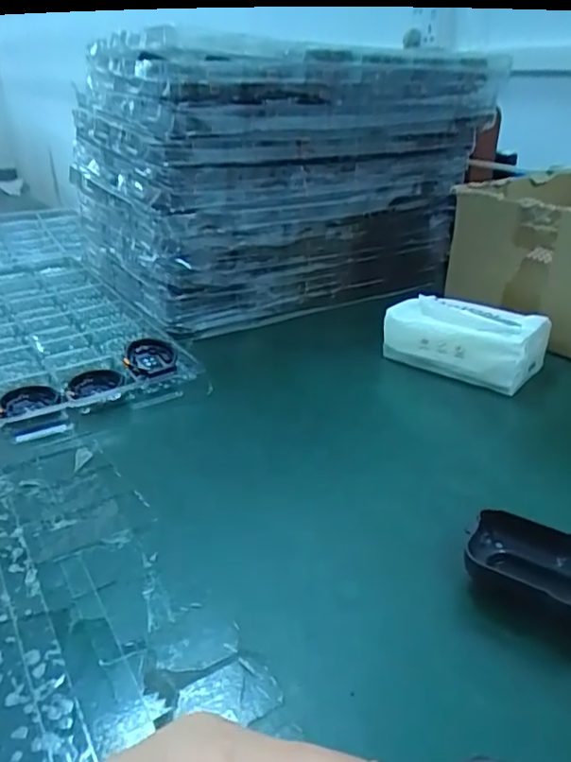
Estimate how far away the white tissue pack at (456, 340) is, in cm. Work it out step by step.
Edge pixels: (383, 328), (544, 358)
Physical span ~ 16.7 cm
Span in the image = sqrt((544 - 383)**2 + (358 - 328)**2) = 164 px
Focal length ~ 570 px
Depth = focal length * physical span / span in the image = 570 * 16.7 / 164 = 58.0 cm
